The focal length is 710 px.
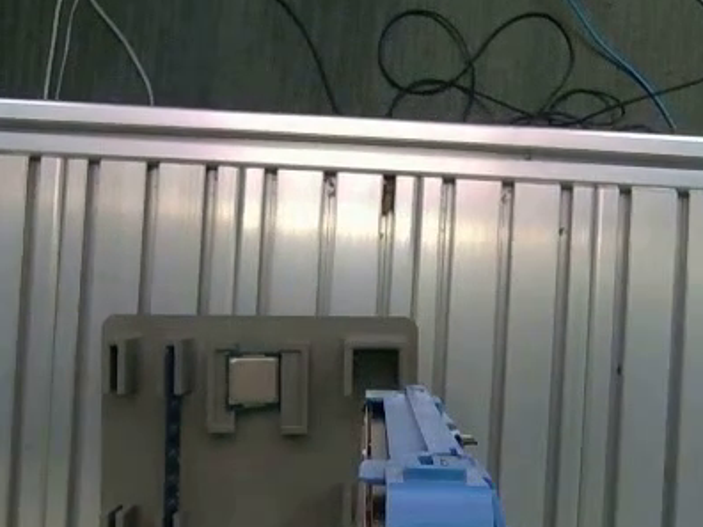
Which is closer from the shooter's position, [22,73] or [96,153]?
[96,153]

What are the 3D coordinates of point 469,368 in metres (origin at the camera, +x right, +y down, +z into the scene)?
(0.079, 0.070, 0.469)

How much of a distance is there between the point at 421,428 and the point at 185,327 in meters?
0.324

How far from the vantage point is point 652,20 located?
1.332 metres

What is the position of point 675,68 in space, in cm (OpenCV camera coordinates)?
(61.6, -37.1, 132.8)

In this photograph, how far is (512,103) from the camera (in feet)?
4.359

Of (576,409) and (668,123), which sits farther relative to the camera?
(668,123)

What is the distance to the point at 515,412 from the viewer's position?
1.527 ft

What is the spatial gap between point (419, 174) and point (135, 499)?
28.6cm

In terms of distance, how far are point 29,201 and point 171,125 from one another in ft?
0.361

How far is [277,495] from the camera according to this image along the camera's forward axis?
1.502 feet

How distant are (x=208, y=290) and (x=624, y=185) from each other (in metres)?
0.290

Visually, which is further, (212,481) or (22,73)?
(22,73)

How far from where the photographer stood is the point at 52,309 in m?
0.478

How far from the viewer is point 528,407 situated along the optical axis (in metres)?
0.466

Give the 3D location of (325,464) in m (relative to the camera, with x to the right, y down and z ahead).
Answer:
(-0.017, 0.132, 0.458)

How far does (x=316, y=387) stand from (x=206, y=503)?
0.105 m

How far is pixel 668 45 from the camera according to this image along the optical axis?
1331 mm

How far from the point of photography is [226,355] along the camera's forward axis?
45.6 centimetres

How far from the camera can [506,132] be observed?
476 mm

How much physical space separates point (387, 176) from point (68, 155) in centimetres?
21.7
